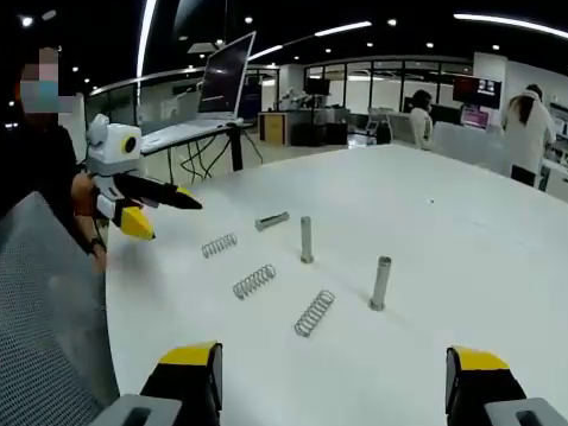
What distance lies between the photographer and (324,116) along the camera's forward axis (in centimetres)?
481.5

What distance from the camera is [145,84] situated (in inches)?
195.99

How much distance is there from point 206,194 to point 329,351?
0.466 meters

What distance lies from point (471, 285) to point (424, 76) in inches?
246.22

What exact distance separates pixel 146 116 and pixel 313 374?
644.3 centimetres

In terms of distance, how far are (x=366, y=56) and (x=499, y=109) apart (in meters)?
4.283

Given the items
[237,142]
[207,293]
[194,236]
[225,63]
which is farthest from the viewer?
[237,142]

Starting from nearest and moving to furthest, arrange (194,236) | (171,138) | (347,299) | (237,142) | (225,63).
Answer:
(347,299) → (194,236) → (171,138) → (225,63) → (237,142)

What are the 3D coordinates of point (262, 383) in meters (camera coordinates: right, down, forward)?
(-0.023, 0.130, 0.162)

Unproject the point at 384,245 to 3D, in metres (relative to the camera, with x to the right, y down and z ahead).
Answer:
(0.139, 0.044, 0.329)

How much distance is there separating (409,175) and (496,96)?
262.7cm

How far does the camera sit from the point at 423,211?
42.3 centimetres

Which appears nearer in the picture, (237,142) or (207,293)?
(207,293)

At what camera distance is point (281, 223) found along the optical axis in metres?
0.406

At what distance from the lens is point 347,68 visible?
18.538 feet

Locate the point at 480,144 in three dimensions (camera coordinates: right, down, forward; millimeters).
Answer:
(969, -390, 958)

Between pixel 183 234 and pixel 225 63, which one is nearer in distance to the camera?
pixel 183 234

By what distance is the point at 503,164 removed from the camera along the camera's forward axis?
0.897 metres

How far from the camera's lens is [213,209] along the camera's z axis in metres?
0.481

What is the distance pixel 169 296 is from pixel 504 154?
144.2 centimetres

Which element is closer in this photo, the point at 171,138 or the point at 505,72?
the point at 171,138

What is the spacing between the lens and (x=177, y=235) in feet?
1.298

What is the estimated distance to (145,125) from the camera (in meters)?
4.851
